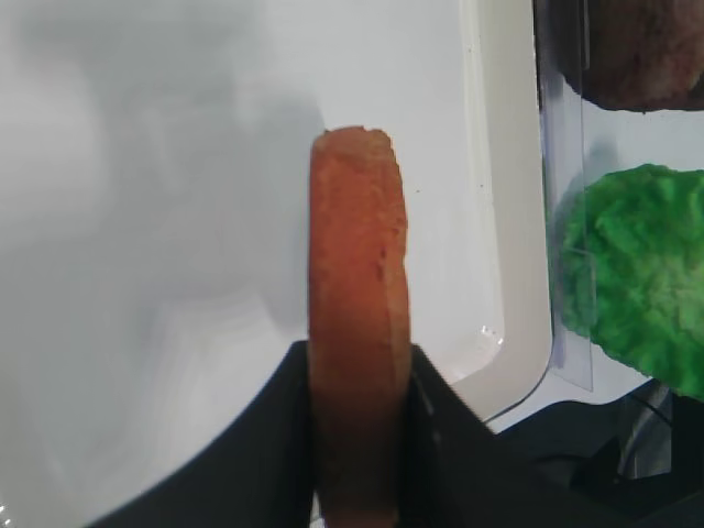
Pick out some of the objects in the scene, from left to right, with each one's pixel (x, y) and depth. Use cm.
- white plastic tray: [154, 153], 18.6 cm
- green lettuce: [631, 250], 25.9 cm
- dark brown potato: [634, 55], 20.4 cm

